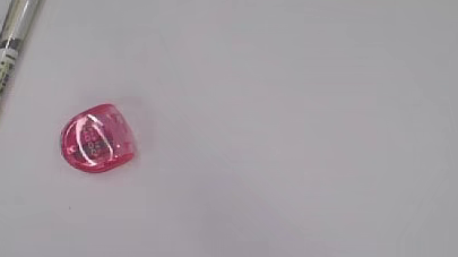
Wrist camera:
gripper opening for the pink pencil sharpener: 0.04 metres
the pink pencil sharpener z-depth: 0.32 metres
